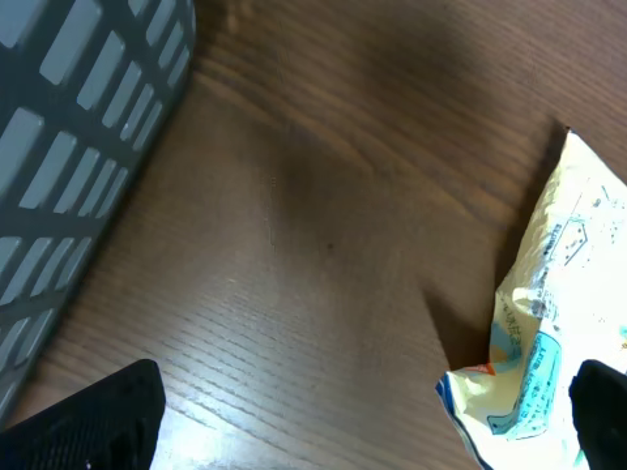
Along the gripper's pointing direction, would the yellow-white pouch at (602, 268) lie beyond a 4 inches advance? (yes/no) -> yes
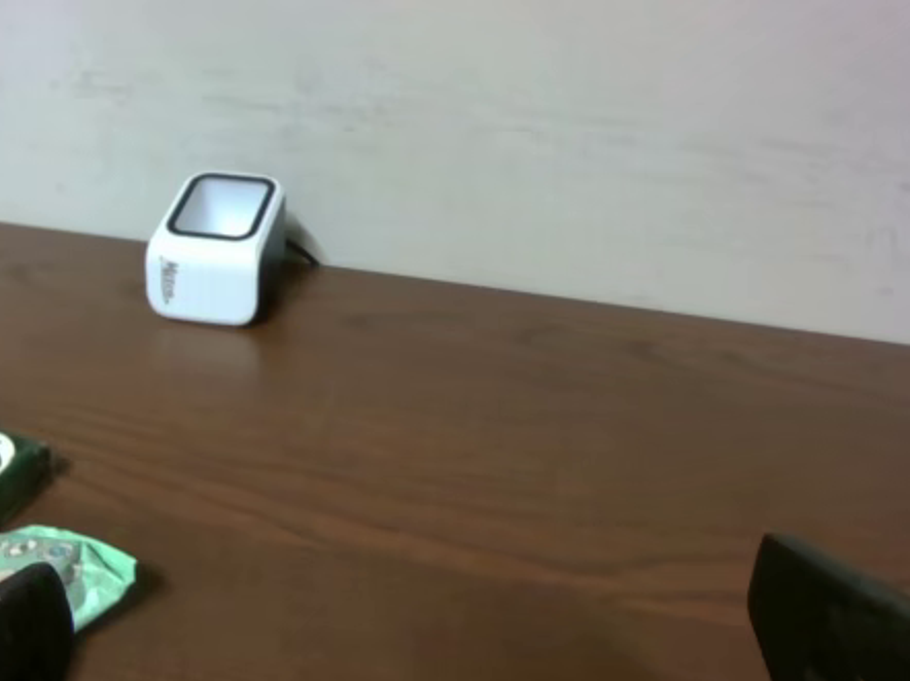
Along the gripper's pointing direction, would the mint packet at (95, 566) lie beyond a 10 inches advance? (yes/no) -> no
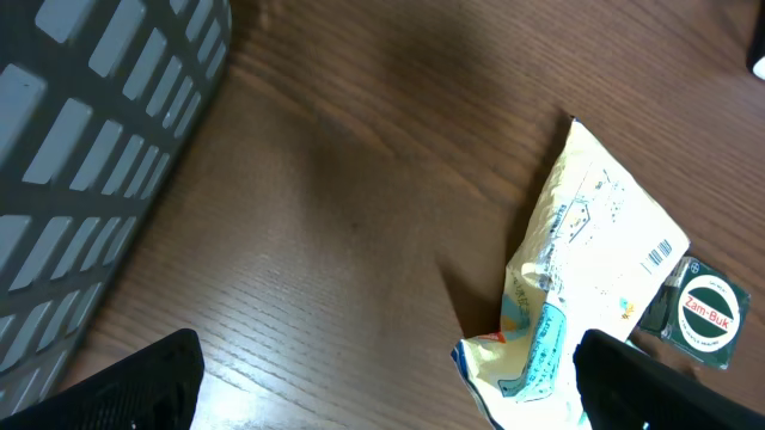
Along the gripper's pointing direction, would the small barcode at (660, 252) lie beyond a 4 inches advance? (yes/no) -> yes
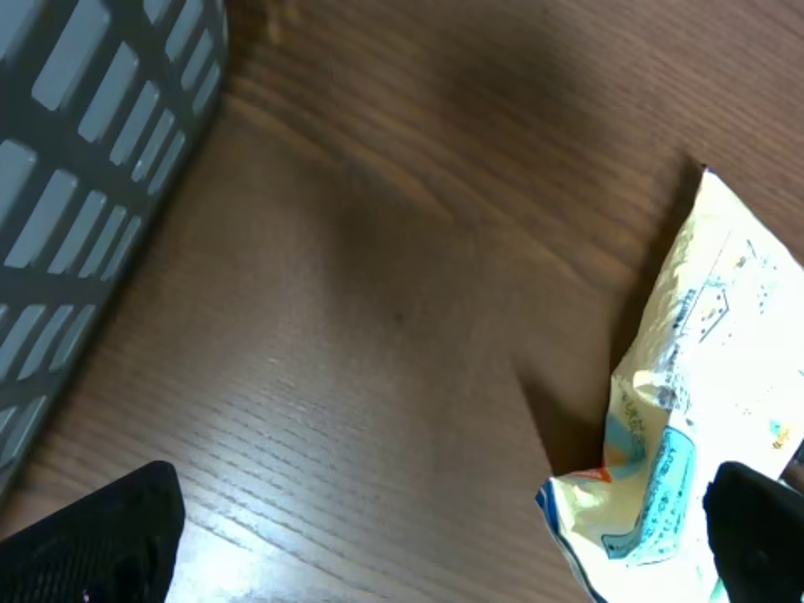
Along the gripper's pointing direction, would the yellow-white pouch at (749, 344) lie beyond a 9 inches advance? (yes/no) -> no
